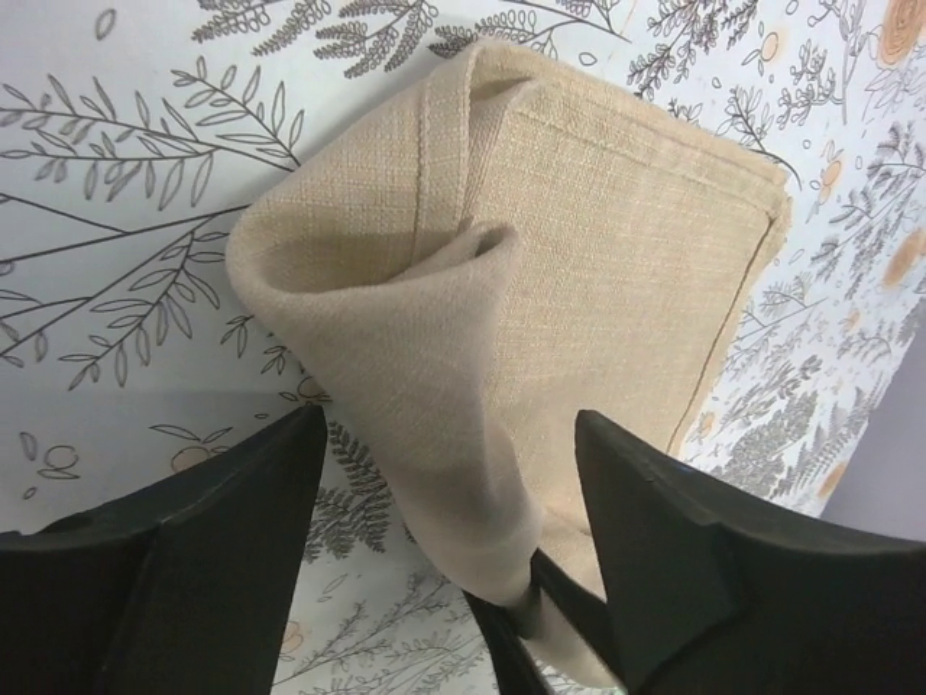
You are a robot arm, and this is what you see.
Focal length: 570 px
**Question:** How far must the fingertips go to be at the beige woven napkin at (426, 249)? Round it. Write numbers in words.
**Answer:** four centimetres

